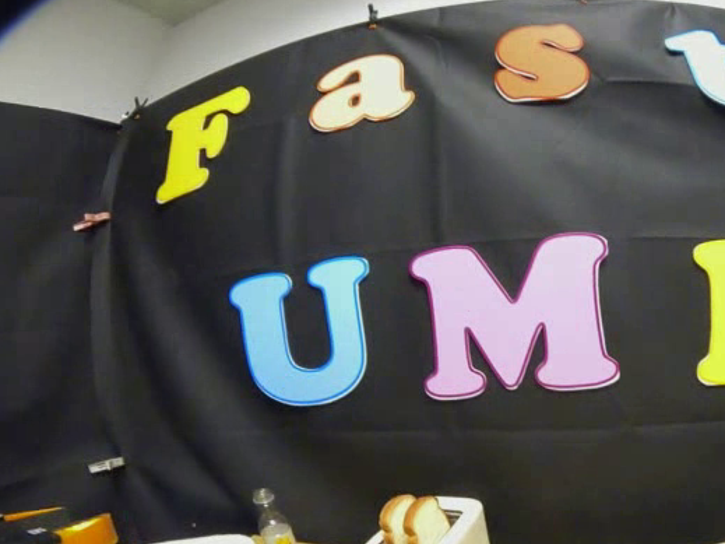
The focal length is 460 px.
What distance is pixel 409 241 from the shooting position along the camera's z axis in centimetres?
84.6

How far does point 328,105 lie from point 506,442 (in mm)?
894

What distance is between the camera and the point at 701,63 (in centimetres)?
66.3

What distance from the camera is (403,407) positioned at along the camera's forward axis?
0.807 metres

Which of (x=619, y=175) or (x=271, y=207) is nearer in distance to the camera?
(x=619, y=175)

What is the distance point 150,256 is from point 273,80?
21.62 inches

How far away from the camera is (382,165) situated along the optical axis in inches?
35.14

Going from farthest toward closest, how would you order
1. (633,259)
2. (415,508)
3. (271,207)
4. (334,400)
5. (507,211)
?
(271,207) > (334,400) > (507,211) > (633,259) > (415,508)

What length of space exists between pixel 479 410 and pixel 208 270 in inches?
26.87

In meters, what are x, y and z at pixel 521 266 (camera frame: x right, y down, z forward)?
(0.277, -0.016, 0.752)

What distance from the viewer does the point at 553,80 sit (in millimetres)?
783

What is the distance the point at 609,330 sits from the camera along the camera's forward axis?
672 mm

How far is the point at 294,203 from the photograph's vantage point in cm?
94.8

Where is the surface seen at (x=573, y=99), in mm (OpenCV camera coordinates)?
(372, -414, 762)

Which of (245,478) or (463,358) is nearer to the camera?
(463,358)

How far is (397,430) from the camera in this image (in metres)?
0.805

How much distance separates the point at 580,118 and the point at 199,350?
3.152 ft

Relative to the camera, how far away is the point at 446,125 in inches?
33.45

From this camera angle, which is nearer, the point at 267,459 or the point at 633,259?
the point at 633,259

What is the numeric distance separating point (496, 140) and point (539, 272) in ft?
1.010

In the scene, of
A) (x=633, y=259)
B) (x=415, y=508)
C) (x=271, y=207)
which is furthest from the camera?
(x=271, y=207)

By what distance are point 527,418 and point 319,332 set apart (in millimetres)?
451

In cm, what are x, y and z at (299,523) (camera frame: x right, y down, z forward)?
(-18.8, 62.2, 86.8)
